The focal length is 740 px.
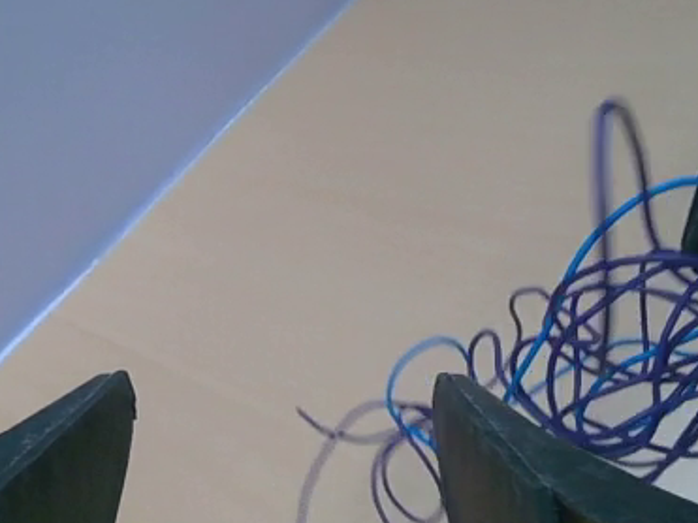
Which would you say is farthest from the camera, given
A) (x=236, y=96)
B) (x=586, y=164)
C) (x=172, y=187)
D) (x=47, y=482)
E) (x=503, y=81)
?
(x=236, y=96)

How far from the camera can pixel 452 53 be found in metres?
0.715

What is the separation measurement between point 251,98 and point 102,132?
18.3 centimetres

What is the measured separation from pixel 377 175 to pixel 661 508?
1.803ft

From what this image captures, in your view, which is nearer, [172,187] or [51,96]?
[51,96]

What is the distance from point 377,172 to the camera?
2.047ft

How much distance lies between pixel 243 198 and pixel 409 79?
0.195 metres

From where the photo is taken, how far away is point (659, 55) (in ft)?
2.004

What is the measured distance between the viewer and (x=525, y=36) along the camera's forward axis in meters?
0.695

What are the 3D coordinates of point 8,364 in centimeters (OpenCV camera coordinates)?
(-28.8, 8.7, 60.3)

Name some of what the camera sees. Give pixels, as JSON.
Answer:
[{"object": "cables", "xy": [644, 352]}]

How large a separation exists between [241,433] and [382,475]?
0.344ft

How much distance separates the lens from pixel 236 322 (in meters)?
0.548

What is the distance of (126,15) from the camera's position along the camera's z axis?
2.136 ft

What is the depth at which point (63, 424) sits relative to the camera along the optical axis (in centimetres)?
10.7

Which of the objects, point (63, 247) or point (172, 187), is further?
point (172, 187)

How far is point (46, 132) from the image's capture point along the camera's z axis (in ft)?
2.014

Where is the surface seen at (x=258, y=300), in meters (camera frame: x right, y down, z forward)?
(-0.069, 0.030, 0.557)
